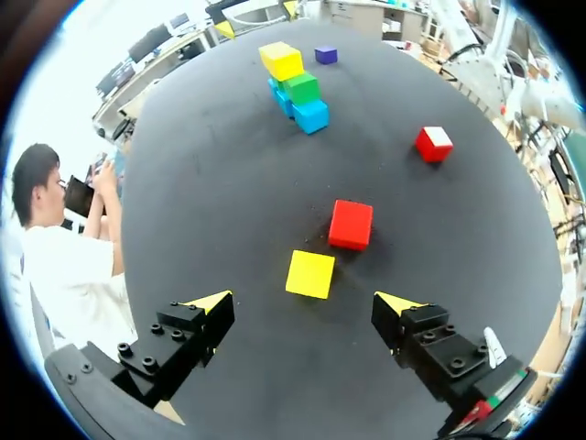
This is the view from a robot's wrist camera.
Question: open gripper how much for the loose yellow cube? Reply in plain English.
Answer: From the image, the width of the loose yellow cube is estimated at 31 mm.

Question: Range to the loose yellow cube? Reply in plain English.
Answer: The loose yellow cube lies at roughly 133 mm from the camera.

